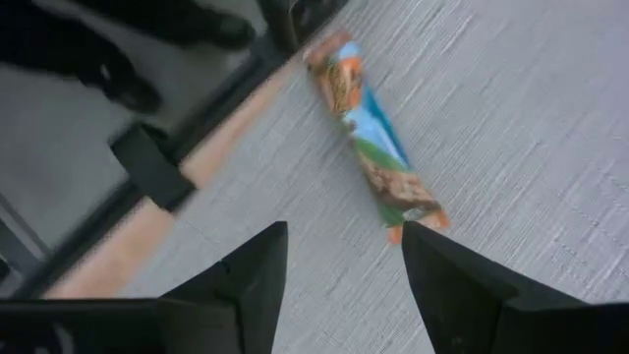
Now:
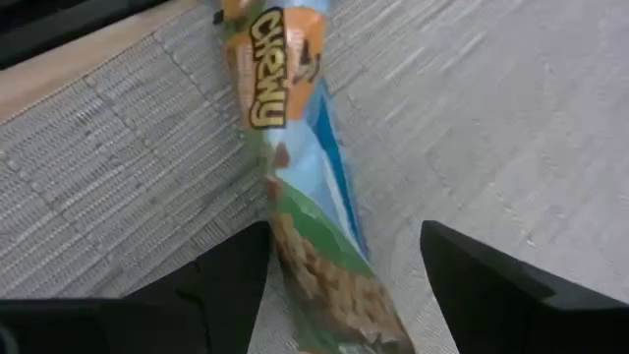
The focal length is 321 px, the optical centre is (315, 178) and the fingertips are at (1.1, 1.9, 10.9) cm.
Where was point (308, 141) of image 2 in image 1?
[365, 115]
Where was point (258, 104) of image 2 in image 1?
[335, 104]
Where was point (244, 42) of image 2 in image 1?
[323, 79]
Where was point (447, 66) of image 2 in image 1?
[446, 48]
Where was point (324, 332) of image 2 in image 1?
[393, 208]
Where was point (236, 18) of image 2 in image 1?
[317, 67]
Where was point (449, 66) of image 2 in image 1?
[448, 48]
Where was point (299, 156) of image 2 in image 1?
[360, 123]
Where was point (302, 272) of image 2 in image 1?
[373, 176]
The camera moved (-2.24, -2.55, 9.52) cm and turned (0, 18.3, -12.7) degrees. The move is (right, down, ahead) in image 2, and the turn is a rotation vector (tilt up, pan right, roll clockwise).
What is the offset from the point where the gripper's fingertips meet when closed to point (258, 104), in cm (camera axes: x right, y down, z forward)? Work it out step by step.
In image 1: (335, 104)
Lens distortion: small
Corrected for the turn = (335, 104) rotated by (0, -18.3, 12.7) degrees = (248, 97)
Parallax in x = 248 − 258 = -10 px
Pixels from centre = 248 − 315 = -67 px
Depth = (focal length × move right − pixels from centre × move ahead) ÷ parallax = (321 × (-2.24) − (-67) × 9.52) ÷ (-10) = (-719.04 − (-637.84)) ÷ (-10) = -81.2 ÷ (-10) = 8.1 cm
Right of the camera = (x − centre x) × depth ÷ focal length = (258 − 315) × 8.1 ÷ 321 = -1.4 cm
Down from the camera = (y − centre y) × depth ÷ focal length = (104 − 178) × 8.1 ÷ 321 = -1.9 cm
Offset = (right, down, depth) − fingertips = (-1.4, -1.9, 8.1) − (1.1, 1.9, 10.9) = (-2.5, -3.8, -2.8) cm
Would closing now pinch that exact spot? no
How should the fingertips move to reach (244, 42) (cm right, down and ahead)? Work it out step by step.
In image 1: (323, 79)
Lens distortion: small
Corrected for the turn = (323, 79) rotated by (0, -18.3, 12.7) degrees = (241, 68)
Parallax in y = 68 − 42 = 26 px
Pixels from centre = 68 − 178 = -110 px
Depth = (focal length × move down − pixels from centre × move ahead) ÷ parallax = (321 × (-2.55) − (-110) × 9.52) ÷ 26 = (-818.55 − (-1047.2)) ÷ 26 = 228.65 ÷ 26 = 8.8 cm
Right of the camera = (x − centre x) × depth ÷ focal length = (244 − 315) × 8.8 ÷ 321 = -1.9 cm
Down from the camera = (y − centre y) × depth ÷ focal length = (42 − 178) × 8.8 ÷ 321 = -3.7 cm
Offset = (right, down, depth) − fingertips = (-1.9, -3.7, 8.8) − (1.1, 1.9, 10.9) = (-3.0, -5.6, -2.1) cm
Would closing now pinch that exact spot? no
